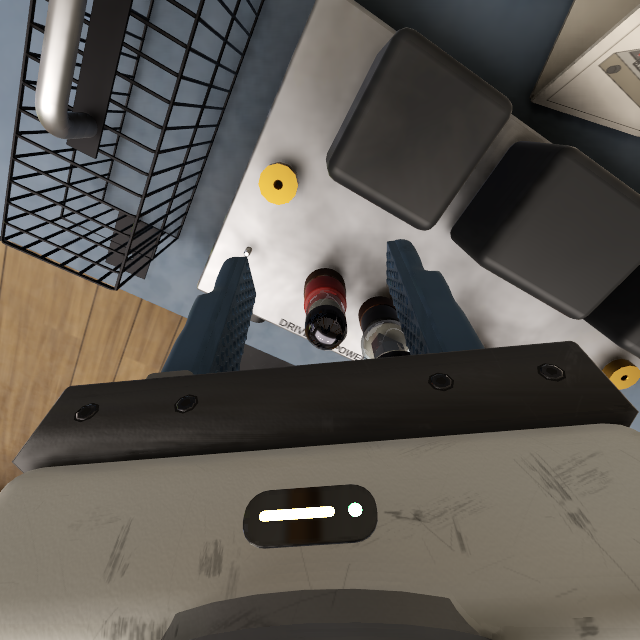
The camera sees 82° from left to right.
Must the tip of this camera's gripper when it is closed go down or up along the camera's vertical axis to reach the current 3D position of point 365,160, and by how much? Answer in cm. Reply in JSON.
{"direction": "up", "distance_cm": 6.5}

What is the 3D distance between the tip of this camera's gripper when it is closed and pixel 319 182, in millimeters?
137

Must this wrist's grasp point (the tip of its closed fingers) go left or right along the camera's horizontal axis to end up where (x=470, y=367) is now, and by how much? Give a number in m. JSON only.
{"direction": "right", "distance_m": 0.031}

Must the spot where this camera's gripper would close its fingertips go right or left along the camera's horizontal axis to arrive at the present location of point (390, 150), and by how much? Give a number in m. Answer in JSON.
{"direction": "right", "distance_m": 0.039}

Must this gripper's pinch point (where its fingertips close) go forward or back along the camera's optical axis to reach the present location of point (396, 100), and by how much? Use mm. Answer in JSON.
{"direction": "forward", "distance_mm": 26}

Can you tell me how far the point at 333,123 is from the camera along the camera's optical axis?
10.04 inches

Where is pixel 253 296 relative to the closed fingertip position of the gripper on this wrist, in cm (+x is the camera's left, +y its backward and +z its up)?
(2.9, 0.0, -1.2)

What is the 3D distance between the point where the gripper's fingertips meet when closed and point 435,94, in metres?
0.11

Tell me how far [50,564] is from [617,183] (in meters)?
0.28

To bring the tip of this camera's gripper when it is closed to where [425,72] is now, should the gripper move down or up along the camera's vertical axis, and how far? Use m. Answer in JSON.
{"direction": "up", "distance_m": 0.100}

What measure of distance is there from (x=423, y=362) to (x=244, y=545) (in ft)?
0.15

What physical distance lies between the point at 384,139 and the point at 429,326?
5.28 inches

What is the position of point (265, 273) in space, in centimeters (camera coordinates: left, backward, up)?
(4.6, -30.8, 3.9)

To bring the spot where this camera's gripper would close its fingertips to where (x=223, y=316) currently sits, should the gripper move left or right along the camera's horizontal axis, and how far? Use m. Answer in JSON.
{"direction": "left", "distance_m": 0.031}

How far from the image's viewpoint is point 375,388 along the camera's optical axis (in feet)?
0.23

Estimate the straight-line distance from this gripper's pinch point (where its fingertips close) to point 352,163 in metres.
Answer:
0.08

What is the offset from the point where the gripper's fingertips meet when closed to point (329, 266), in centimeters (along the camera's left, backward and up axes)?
(-0.8, -14.3, 2.2)

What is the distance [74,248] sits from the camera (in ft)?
1.20

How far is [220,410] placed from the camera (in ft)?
0.23

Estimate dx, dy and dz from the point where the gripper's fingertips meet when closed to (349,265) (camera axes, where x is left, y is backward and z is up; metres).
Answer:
(-0.025, -0.142, 0.023)
